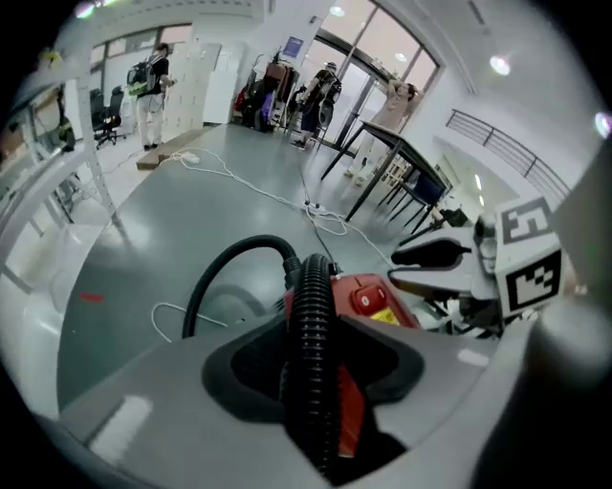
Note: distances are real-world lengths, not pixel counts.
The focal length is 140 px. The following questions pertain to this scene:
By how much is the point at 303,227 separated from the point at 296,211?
15.6 centimetres

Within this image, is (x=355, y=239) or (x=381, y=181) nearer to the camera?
(x=355, y=239)

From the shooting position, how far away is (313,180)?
146.3cm

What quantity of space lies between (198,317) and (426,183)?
7.829ft

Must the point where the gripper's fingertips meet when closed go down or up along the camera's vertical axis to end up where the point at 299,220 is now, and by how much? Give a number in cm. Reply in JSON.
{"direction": "up", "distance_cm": 21.3}

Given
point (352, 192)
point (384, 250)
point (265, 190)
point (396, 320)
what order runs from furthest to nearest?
1. point (352, 192)
2. point (384, 250)
3. point (265, 190)
4. point (396, 320)

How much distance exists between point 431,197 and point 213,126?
360.6cm

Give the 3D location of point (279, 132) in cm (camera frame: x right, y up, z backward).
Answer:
(-68.7, 251.3, -271.0)

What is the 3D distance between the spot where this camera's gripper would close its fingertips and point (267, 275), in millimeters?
538

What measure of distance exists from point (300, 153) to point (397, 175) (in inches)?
103.84

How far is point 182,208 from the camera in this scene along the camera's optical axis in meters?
0.605

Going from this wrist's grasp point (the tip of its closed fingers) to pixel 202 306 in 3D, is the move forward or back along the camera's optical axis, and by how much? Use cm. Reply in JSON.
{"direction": "forward", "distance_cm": 30.7}

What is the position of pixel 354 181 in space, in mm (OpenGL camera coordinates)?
(678, 976, -2091)

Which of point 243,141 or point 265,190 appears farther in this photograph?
point 243,141

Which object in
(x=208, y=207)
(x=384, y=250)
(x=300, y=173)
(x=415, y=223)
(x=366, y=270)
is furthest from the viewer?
(x=415, y=223)

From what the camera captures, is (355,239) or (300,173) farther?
(300,173)

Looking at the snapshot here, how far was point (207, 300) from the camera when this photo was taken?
0.437 m

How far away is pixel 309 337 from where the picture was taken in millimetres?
83

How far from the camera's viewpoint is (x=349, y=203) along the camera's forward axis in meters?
1.434

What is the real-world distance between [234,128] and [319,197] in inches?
86.85

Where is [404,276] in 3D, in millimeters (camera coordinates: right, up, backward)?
(115, -39, -156)

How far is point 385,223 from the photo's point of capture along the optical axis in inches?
60.24

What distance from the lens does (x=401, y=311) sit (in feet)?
0.585

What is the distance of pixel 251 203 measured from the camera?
0.843m

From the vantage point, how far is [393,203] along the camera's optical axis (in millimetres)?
2181

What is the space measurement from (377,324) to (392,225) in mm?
1788

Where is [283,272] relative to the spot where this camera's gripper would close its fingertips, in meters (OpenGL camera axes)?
(-0.130, -0.075, -0.533)
